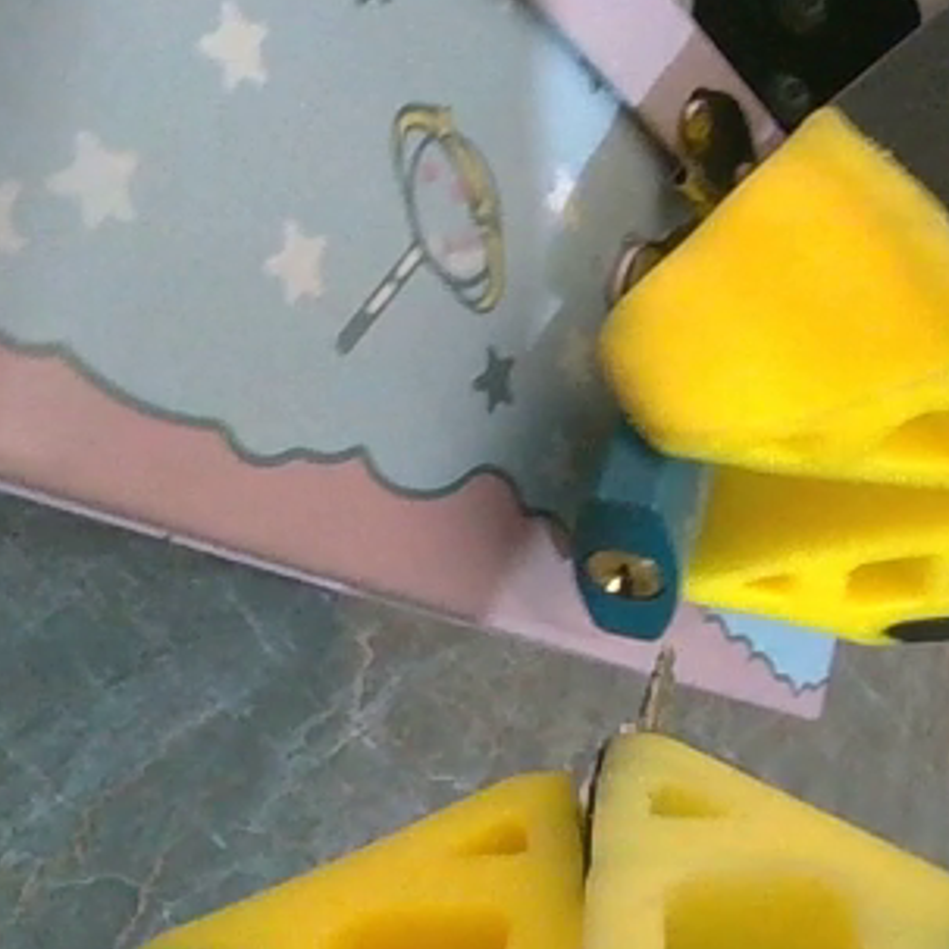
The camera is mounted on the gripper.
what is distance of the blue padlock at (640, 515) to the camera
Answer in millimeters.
Approximately 115 millimeters
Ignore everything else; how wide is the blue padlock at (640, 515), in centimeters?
Approximately 1.1 centimeters
